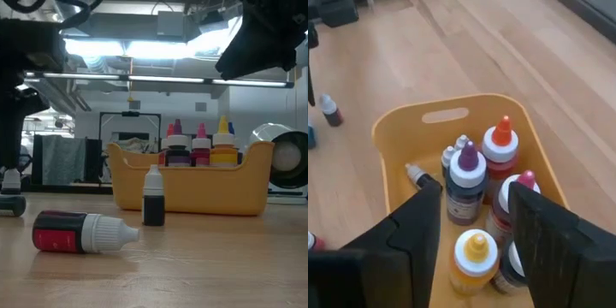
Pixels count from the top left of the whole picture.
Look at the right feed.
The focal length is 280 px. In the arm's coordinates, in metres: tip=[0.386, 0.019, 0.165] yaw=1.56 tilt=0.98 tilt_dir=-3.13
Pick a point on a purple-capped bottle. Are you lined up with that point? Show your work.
Purple-capped bottle: pixel (467, 179)
Going straight down, the gripper lands at: (470, 256)
Offset right in the picture ≈ 0.000 m
Offset up in the picture ≈ 0.054 m
Picture right, in the arm's axes = (cos(yaw), sin(yaw)) = (cos(1.56), sin(1.56)) = (0.011, 1.000)
Picture up, in the arm's axes = (-sin(yaw), cos(yaw)) = (-1.000, 0.011)
Move = offset right * picture right + offset up * picture up = 0.000 * (0.011, 1.000) + 0.054 * (-1.000, 0.011) = (-0.054, 0.001) m
Target = tip + move = (0.386, 0.019) + (-0.054, 0.001) = (0.332, 0.020) m
Length of the move = sqrt((-0.054)^2 + 0.001^2) = 0.054 m
Lined up (within 0.02 m)? 0.054 >= 0.02, so no
